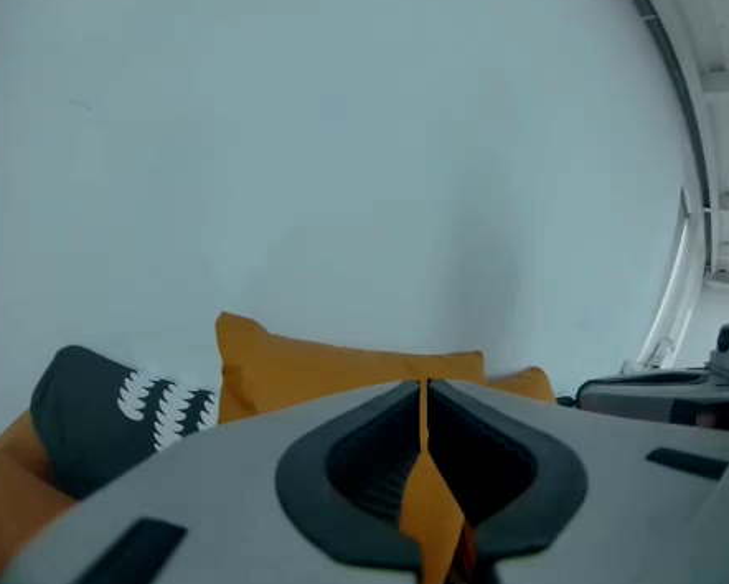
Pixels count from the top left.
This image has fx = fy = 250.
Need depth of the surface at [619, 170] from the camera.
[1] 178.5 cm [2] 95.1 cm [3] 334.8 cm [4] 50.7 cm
[4] 50.7 cm
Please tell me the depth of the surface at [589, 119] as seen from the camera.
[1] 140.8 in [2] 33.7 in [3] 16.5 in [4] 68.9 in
[3] 16.5 in
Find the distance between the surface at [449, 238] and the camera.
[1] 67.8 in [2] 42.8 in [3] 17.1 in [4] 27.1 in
[3] 17.1 in
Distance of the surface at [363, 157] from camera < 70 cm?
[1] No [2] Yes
[2] Yes
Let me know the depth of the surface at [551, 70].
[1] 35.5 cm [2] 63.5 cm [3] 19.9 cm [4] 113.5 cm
[1] 35.5 cm
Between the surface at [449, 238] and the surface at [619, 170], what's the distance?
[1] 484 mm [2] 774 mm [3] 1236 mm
[2] 774 mm
